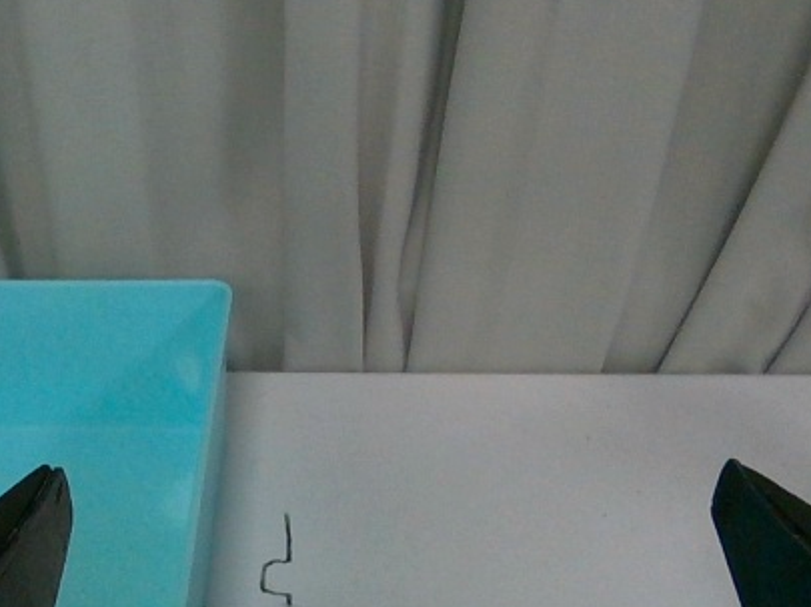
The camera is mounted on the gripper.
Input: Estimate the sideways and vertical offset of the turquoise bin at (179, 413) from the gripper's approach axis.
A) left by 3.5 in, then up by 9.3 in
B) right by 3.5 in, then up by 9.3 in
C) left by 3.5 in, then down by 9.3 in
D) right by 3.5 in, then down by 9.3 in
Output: C
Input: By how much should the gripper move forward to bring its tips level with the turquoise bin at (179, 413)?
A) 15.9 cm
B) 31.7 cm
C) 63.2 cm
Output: B
